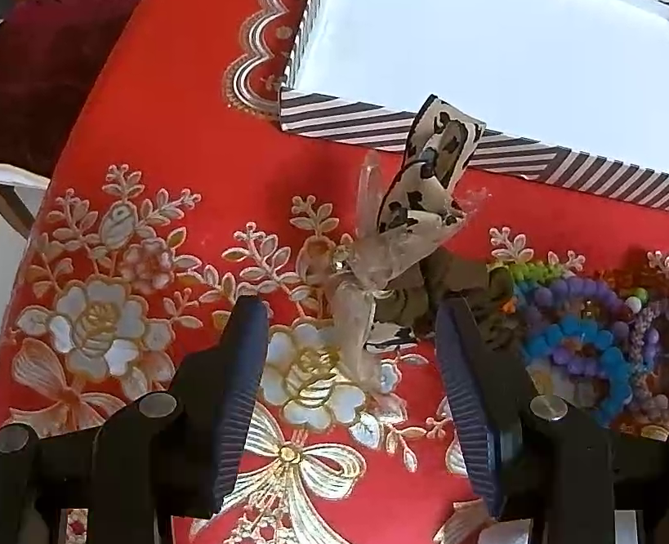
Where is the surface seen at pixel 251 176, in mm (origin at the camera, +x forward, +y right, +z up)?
(255, -43, 49)

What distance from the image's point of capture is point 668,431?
21.6 centimetres

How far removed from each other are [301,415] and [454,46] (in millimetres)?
246

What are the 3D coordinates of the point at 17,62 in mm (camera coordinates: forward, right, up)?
(666, -537, 326)

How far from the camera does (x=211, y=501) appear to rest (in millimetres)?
72

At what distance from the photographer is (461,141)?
160 millimetres

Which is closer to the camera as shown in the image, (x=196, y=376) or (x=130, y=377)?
(x=196, y=376)

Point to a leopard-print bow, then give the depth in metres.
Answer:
(421, 182), 0.155 metres

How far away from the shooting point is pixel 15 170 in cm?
59.5

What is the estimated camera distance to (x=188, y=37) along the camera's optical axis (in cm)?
29.1

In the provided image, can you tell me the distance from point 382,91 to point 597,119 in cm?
14.7

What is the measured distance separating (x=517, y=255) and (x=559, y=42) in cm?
18.2

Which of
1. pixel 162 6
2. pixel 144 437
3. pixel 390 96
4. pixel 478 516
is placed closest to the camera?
pixel 144 437

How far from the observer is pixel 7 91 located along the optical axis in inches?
25.34

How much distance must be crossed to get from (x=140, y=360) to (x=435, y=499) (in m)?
0.144

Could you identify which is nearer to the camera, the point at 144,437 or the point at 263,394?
the point at 144,437

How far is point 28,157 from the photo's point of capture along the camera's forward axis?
604mm

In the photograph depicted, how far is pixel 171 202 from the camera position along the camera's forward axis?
246mm
